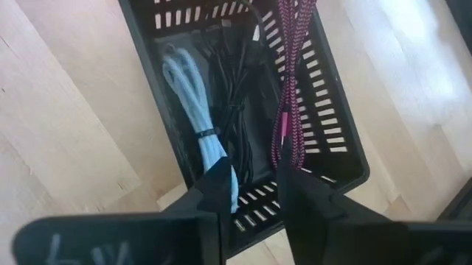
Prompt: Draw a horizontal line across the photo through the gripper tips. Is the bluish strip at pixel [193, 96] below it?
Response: No.

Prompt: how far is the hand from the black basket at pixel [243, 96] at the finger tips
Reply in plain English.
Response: Roughly 3.2 inches.

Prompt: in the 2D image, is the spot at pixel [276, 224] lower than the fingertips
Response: Yes.

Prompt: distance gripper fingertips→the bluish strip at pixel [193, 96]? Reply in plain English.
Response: The bluish strip at pixel [193, 96] is 2.4 inches away.

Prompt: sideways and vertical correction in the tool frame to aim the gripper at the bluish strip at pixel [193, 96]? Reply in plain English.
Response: In the gripper's own frame, pointing the fingers straight at the bluish strip at pixel [193, 96] calls for a shift of 1.4 inches to the left and 1.0 inches up.

